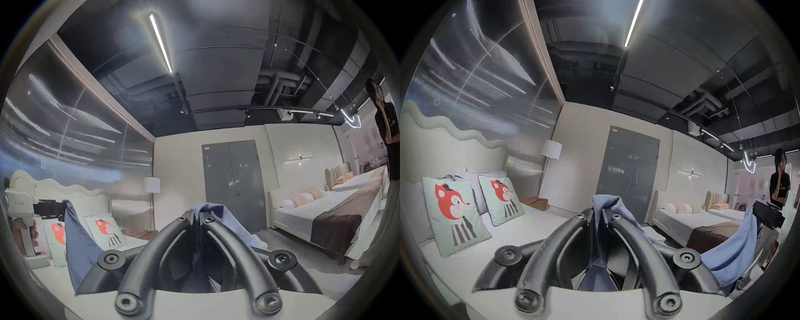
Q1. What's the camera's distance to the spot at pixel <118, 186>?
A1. 1.71m.

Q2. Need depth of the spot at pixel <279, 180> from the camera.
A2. 2.57m.

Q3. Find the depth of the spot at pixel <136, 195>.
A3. 2.18m.

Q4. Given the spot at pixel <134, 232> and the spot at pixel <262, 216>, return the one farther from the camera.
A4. The spot at pixel <262, 216>.

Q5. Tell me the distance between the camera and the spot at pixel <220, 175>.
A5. 2.84m.

